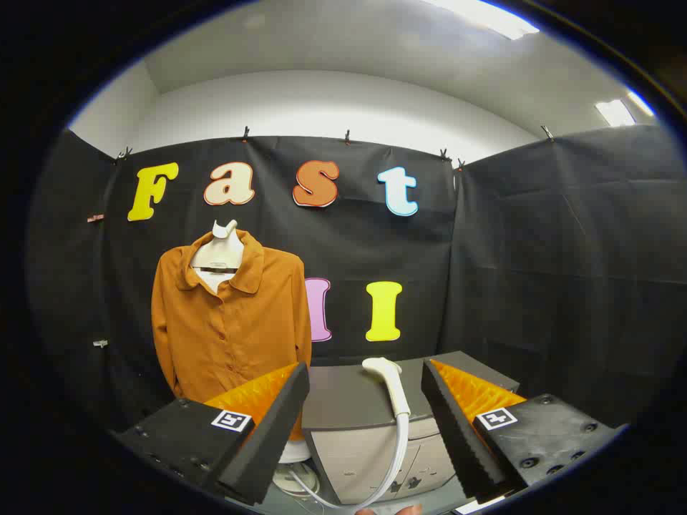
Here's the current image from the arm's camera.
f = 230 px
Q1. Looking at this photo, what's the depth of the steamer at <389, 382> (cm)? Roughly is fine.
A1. Around 48 centimetres

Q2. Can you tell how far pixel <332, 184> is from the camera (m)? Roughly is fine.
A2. Around 1.00 metres

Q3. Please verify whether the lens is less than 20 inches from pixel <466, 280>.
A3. No

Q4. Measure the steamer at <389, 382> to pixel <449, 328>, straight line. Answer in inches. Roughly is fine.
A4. Around 28 inches

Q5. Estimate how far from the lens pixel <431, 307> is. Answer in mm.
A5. Around 1072 millimetres

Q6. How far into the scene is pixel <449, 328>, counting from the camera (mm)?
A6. Around 1049 millimetres

